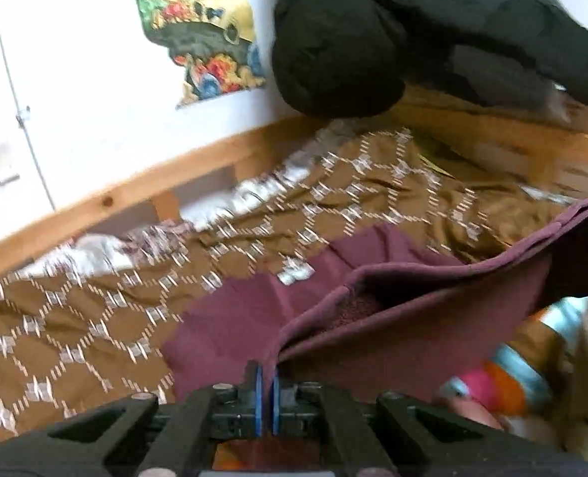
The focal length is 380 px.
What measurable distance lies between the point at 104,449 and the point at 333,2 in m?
0.645

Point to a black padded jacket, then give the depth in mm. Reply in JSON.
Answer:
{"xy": [423, 17], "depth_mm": 497}

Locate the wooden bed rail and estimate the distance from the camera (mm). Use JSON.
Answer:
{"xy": [143, 187], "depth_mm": 671}

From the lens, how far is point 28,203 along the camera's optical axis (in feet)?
1.921

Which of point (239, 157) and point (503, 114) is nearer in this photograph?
point (503, 114)

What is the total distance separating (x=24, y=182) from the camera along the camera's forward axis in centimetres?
57.0

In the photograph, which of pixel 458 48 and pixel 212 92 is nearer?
pixel 458 48

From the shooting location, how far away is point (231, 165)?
779mm

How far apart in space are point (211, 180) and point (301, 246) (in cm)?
27.2

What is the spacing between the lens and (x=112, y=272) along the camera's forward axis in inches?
22.76

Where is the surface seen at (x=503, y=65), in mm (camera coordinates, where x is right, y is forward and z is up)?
(353, 510, 300)

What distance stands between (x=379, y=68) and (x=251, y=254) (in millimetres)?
381

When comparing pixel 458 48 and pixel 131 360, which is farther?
pixel 458 48

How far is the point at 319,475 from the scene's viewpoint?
2.25 inches

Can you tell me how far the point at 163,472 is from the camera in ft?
0.178

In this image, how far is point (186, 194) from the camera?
2.425ft

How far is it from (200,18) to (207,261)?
0.526 meters

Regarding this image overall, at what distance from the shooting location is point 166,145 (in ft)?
2.429

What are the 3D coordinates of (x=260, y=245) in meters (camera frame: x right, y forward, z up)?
(-0.056, 0.622, -0.012)

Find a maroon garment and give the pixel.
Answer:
[404, 312]

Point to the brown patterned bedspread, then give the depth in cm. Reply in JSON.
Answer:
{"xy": [72, 323], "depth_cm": 44.2}
